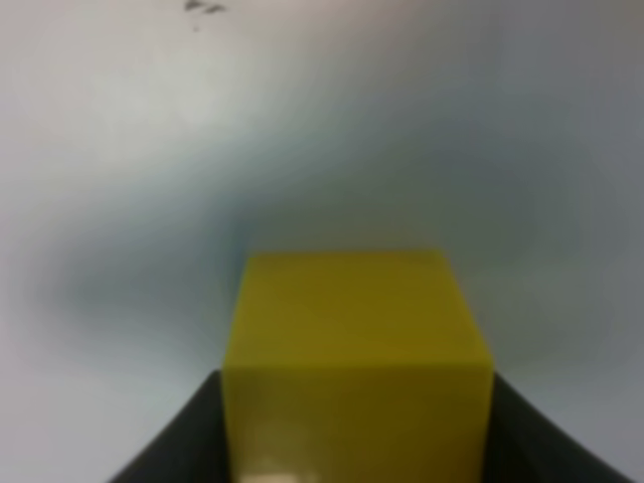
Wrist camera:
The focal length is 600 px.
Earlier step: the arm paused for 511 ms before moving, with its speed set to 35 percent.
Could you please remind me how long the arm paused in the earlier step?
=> The arm paused for 511 ms.
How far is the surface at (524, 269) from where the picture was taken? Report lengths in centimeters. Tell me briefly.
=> Somewhere near 12.2 centimeters.
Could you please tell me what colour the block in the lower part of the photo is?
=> The block is yellow.
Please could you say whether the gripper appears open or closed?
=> Closed on a block.
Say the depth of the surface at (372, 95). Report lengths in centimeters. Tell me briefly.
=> 11.0 centimeters, roughly.
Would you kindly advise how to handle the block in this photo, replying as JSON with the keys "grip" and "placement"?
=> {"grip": "Hold it by two opposite flat sides with steady, moderate pressure.", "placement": "Lower it slowly and keep it level before letting go."}
